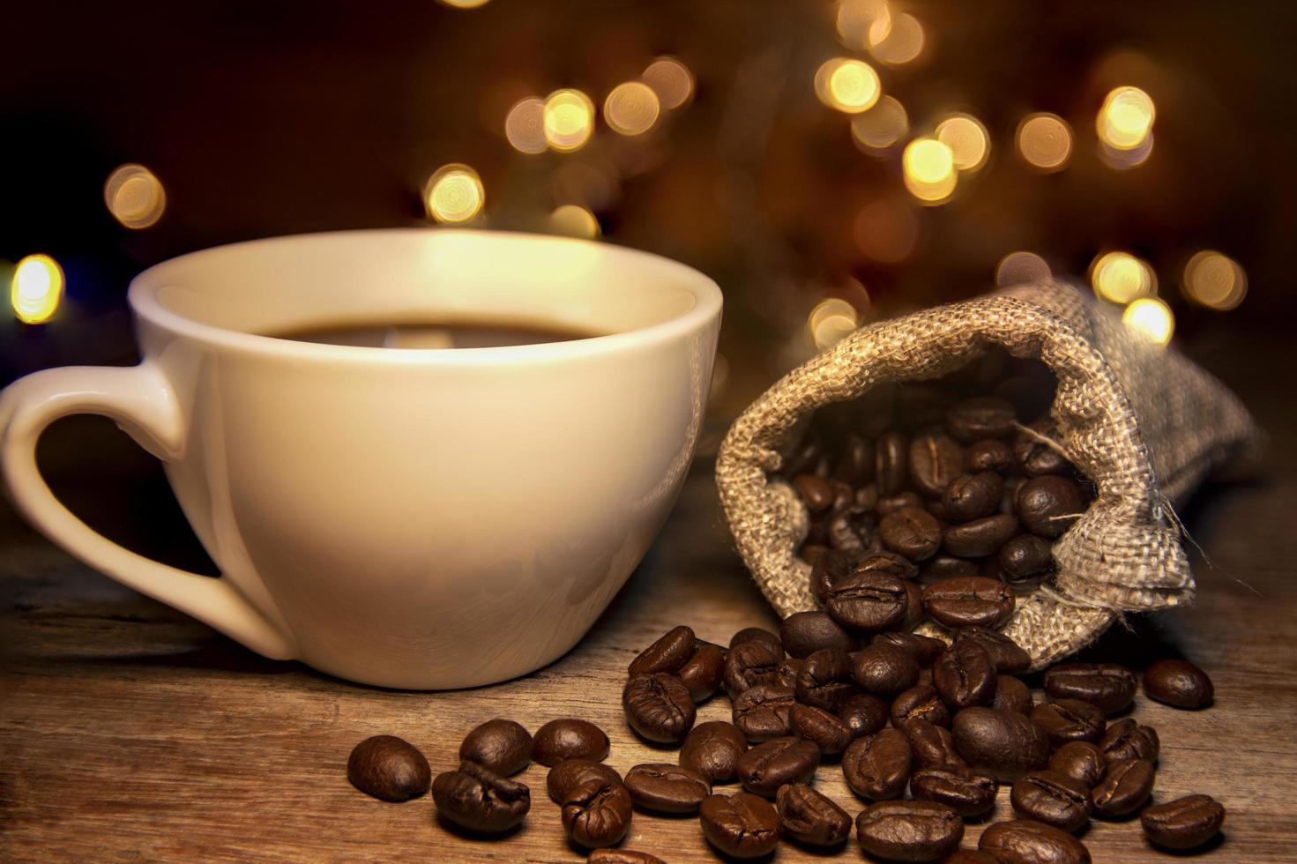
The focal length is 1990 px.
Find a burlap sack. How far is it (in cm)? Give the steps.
Location: (1093, 420)
Edge pixels: (724, 443), (1253, 443)
Apparent span = 1253 - 724 = 529 px
Real span ≈ 8.0 cm
Depth = focal length * real span / apparent span = 1990 * 8.0 / 529 = 30.1 cm
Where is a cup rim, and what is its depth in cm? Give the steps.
Location: (453, 357)
Edge pixels: (131, 305), (718, 305)
Apparent span = 718 - 131 = 587 px
Real span ≈ 8.0 cm
Depth = focal length * real span / apparent span = 1990 * 8.0 / 587 = 27.1 cm
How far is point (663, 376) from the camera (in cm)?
27.6
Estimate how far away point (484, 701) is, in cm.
28.9
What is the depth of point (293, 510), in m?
0.27
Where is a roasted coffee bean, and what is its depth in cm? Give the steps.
Location: (909, 830)
Edge pixels: (856, 830), (963, 831)
Apparent span = sqrt((963 - 856)^2 + (831 - 830)^2) = 107 px
Real span ≈ 1.4 cm
Depth = focal length * real span / apparent span = 1990 * 1.4 / 107 = 26.0 cm
